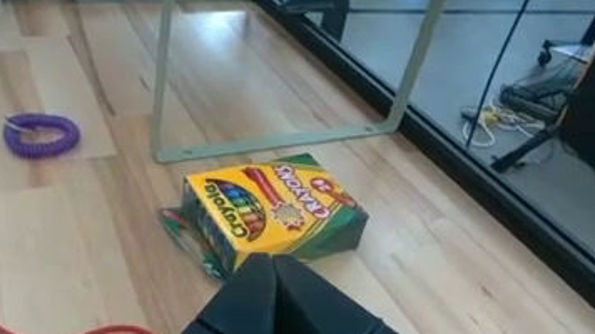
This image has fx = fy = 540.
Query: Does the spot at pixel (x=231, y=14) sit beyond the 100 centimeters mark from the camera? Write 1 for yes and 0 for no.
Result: 0
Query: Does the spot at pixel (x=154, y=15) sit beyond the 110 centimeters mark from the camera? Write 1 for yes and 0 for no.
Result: 0
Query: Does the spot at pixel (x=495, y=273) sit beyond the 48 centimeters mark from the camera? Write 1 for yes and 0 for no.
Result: 0
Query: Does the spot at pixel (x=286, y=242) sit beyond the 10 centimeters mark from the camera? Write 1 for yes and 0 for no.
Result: 1
